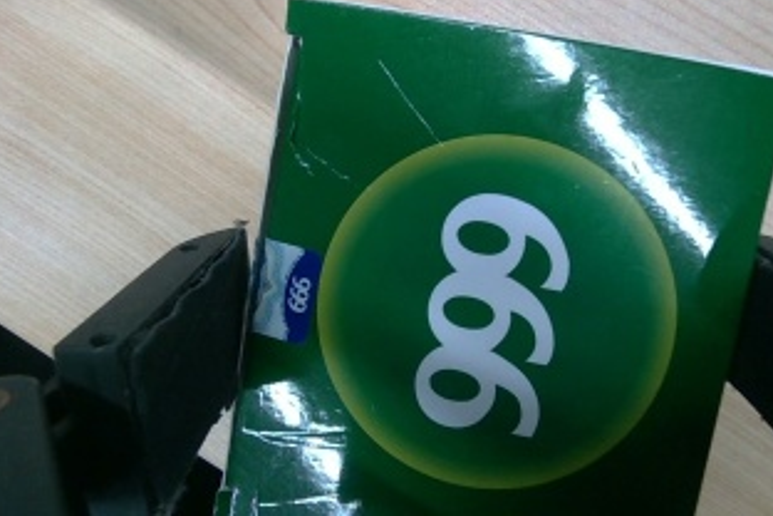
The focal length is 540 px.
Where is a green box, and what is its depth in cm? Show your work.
Pixel: (524, 174)
Edge pixels: (259, 255), (737, 323)
Size in pixels = √((737 - 259)² + (323 - 255)²) = 483 px
Real size ≈ 6.6 cm
Distance = focal length × real size / size in pixels = 540 × 6.6 / 483 = 7.4 cm
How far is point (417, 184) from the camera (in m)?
0.073
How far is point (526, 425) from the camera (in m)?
0.075
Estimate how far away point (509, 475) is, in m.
0.076
